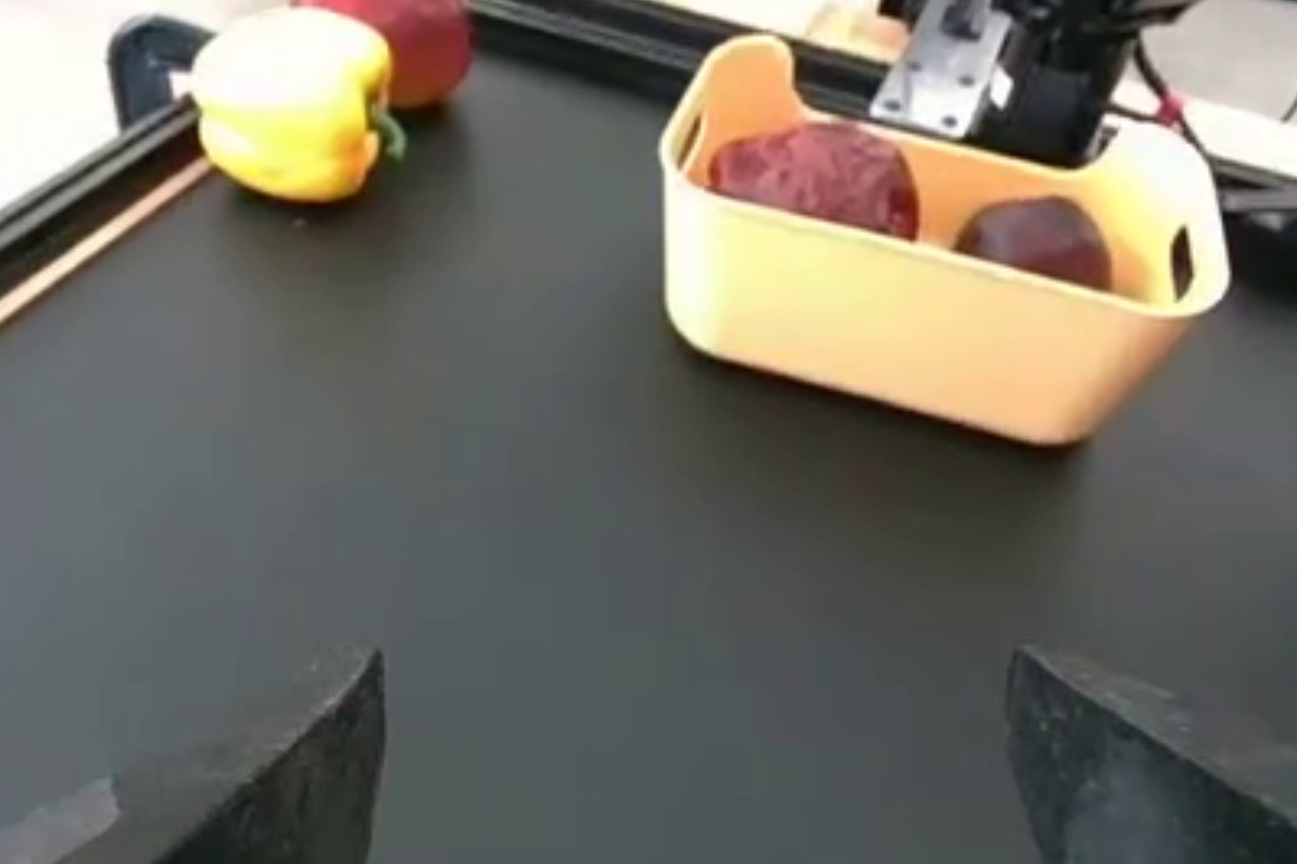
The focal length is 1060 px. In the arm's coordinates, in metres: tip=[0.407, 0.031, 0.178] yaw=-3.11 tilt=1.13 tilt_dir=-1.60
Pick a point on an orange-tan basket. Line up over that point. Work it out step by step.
Orange-tan basket: at (943, 268)
Going straight down, the gripper lands: below the picture
Offset right in the picture ~ 0.119 m
Offset up in the picture ~ 0.251 m
Picture right, in the arm's axes = (cos(yaw), sin(yaw)) = (cos(-3.11), sin(-3.11)) = (-1.000, -0.032)
Picture up, in the arm's axes = (-sin(yaw), cos(yaw)) = (0.032, -1.000)
Move = offset right * picture right + offset up * picture up = 0.119 * (-1.000, -0.032) + 0.251 * (0.032, -1.000) = (-0.111, -0.255) m
Target = tip + move = (0.407, 0.031) + (-0.111, -0.255) = (0.296, -0.224) m
Length of the move = sqrt((-0.111)**2 + (-0.255)**2) = 0.278 m
Lined up before the move (within 0.02 m)? 0.278 >= 0.02, so no
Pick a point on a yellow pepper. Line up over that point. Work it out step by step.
Yellow pepper: at (298, 105)
Going straight down, the gripper lands: below the picture
Offset right in the picture ~ -0.125 m
Offset up in the picture ~ 0.362 m
Picture right, in the arm's axes = (cos(yaw), sin(yaw)) = (cos(-3.11), sin(-3.11)) = (-1.000, -0.032)
Picture up, in the arm's axes = (-sin(yaw), cos(yaw)) = (0.032, -1.000)
Move = offset right * picture right + offset up * picture up = -0.125 * (-1.000, -0.032) + 0.362 * (0.032, -1.000) = (0.137, -0.358) m
Target = tip + move = (0.407, 0.031) + (0.137, -0.358) = (0.544, -0.327) m
Length of the move = sqrt(0.137**2 + (-0.358)**2) = 0.383 m
Lined up before the move (within 0.02 m)? 0.383 >= 0.02, so no
